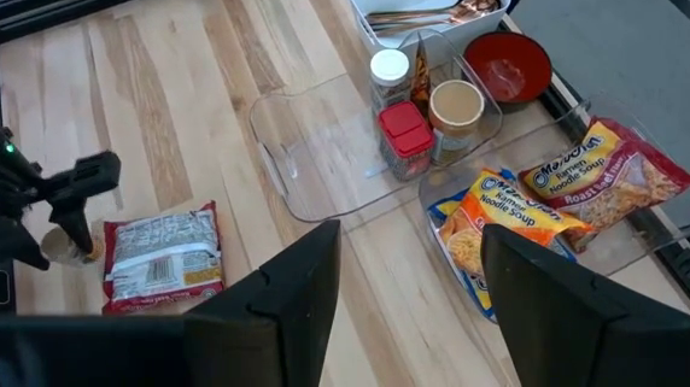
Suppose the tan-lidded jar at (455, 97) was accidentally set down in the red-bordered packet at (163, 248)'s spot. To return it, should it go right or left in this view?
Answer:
Right.
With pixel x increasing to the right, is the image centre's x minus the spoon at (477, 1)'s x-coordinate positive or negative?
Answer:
Negative.
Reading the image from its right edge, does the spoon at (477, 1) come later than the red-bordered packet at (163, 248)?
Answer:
No.
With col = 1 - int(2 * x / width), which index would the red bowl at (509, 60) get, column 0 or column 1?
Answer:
Column 0.
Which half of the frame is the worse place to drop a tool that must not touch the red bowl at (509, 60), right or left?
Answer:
Right.
